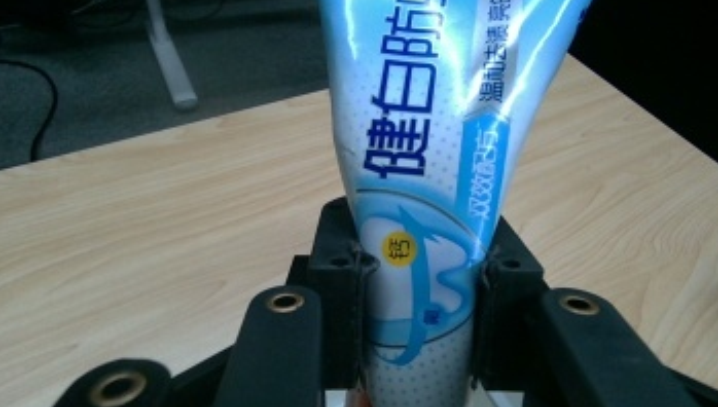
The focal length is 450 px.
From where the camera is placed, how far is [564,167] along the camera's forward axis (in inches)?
17.74

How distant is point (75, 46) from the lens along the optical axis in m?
1.48

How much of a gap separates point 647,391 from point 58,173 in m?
0.42

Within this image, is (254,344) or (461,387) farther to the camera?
(461,387)

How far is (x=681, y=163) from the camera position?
1.575 feet

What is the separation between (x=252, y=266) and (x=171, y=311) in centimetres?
6.3

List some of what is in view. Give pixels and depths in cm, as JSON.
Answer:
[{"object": "tube", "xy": [431, 231], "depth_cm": 8.1}]

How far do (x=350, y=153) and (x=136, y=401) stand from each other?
5.1 cm

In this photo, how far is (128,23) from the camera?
159.8 centimetres

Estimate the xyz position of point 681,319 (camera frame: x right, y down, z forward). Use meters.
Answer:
(0.259, 0.093, 0.353)

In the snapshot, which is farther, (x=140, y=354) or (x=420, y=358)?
(x=140, y=354)

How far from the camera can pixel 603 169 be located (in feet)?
1.50

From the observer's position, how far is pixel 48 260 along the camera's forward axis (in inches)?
12.43

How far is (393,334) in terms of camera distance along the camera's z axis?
0.08 metres

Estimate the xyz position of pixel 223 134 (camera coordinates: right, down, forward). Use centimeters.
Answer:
(-12.6, -6.4, 41.7)

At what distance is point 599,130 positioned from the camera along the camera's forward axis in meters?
0.50

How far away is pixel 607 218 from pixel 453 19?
1.320ft

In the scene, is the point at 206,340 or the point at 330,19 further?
the point at 206,340
